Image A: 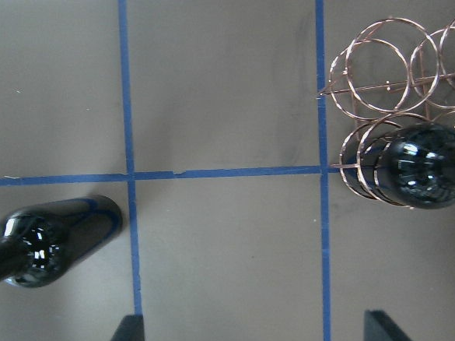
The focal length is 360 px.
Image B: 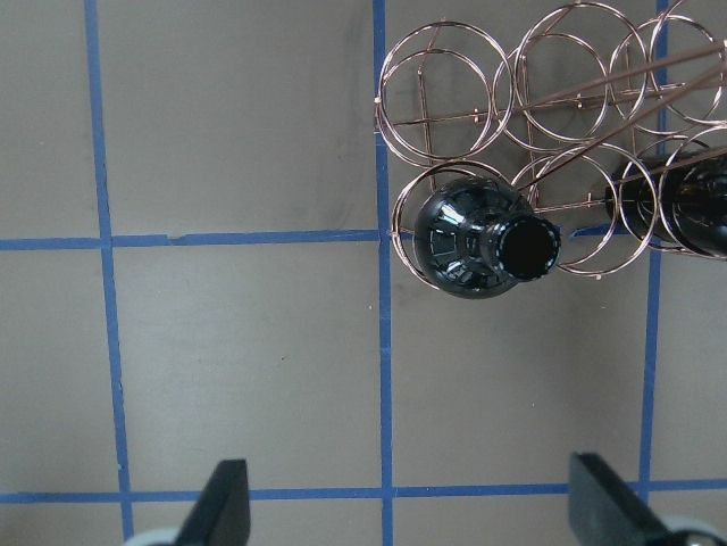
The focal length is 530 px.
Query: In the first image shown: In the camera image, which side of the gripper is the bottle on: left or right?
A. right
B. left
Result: B
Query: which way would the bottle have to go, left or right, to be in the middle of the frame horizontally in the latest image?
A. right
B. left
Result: B
